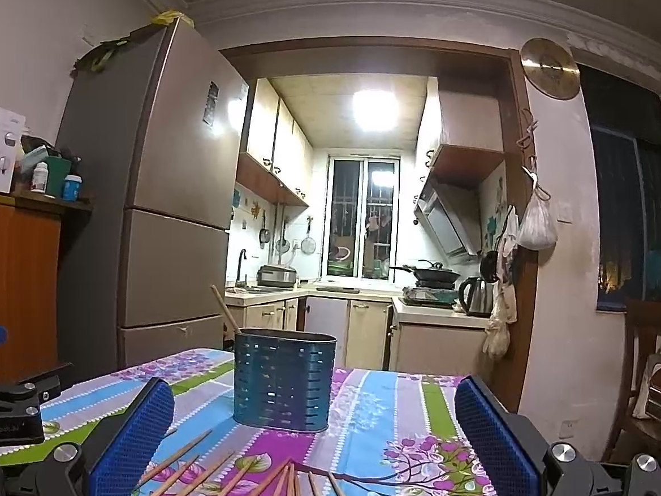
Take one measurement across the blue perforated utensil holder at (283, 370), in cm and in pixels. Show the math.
Actual span ≈ 14.1 cm
Opposite edges: (234, 375), (330, 384)
Apparent span = √((330 − 234)² + (384 − 375)²) = 96 px
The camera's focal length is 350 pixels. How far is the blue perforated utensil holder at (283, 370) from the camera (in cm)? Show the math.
Depth = focal length × actual span ÷ apparent span = 350 × 14.1 ÷ 96 = 51.4 cm
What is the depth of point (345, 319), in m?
3.129
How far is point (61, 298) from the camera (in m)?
0.991
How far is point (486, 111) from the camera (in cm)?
155.0
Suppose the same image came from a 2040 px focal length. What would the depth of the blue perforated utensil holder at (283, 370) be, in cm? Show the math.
Depth = focal length × actual span ÷ apparent span = 2040 × 14.1 ÷ 96 = 299.6 cm
